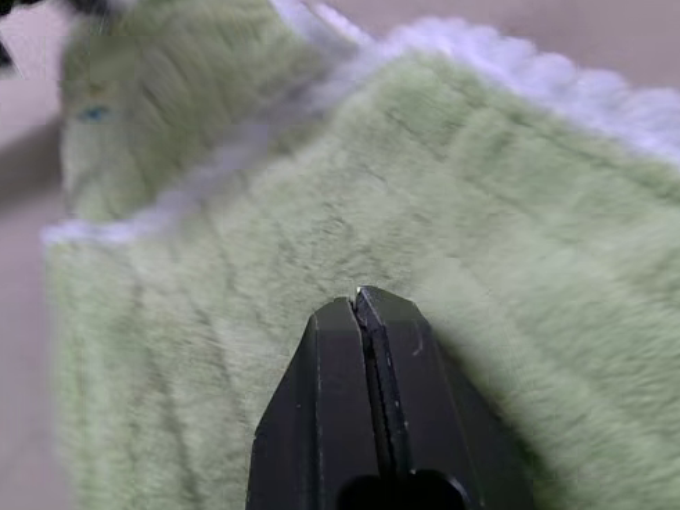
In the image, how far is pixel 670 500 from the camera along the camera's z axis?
6.5 centimetres

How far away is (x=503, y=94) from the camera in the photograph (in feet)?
0.354

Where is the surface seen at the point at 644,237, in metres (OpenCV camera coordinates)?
(0.045, -0.002, 0.083)

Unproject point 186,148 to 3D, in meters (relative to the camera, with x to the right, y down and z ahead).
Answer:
(-0.041, -0.028, 0.146)

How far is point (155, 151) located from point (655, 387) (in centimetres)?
12.8

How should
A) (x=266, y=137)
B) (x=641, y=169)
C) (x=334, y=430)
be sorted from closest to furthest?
1. (x=334, y=430)
2. (x=641, y=169)
3. (x=266, y=137)

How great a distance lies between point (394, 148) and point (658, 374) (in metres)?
0.065

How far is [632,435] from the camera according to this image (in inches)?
2.74

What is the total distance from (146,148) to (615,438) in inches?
5.15

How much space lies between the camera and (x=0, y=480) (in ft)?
0.332

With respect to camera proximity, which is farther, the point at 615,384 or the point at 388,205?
the point at 388,205

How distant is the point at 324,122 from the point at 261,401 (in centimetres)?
7.1

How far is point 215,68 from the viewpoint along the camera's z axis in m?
0.157

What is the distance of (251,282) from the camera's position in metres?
0.109

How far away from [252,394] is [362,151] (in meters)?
0.058

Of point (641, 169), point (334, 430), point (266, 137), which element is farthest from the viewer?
point (266, 137)

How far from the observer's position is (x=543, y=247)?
0.091 m

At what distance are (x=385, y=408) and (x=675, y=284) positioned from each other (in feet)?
0.145

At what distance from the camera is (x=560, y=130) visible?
0.325 feet

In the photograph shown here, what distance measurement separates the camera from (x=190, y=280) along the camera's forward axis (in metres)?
0.114

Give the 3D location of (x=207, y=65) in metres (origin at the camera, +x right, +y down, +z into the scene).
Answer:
(-0.039, -0.055, 0.158)

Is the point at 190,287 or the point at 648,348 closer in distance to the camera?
the point at 648,348
